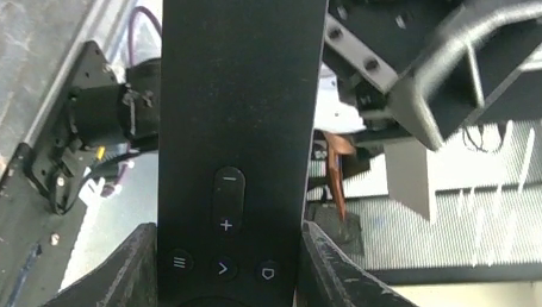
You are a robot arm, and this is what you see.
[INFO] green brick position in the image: not found
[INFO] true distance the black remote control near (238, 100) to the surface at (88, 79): 0.5 meters
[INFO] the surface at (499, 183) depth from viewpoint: 4.4 meters
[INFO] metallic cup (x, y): not in the image
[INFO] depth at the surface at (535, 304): 4.1 meters
